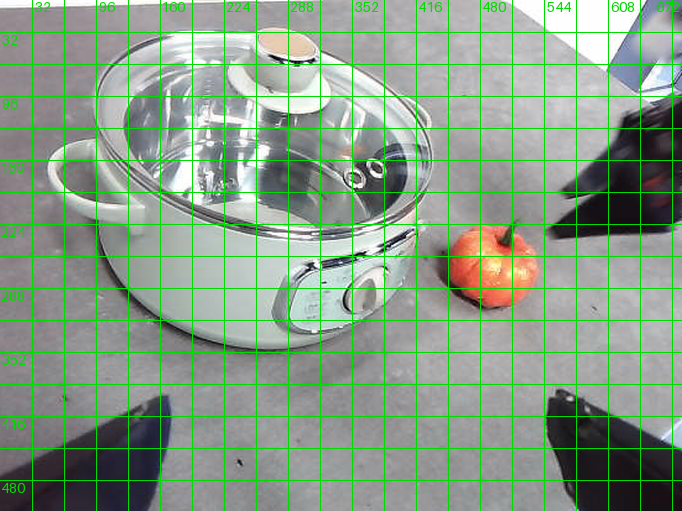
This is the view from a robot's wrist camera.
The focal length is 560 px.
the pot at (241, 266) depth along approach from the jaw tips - 22 centimetres
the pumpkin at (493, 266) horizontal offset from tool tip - Right 12 centimetres
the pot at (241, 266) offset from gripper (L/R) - Left 7 centimetres
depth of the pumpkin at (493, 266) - 50 centimetres
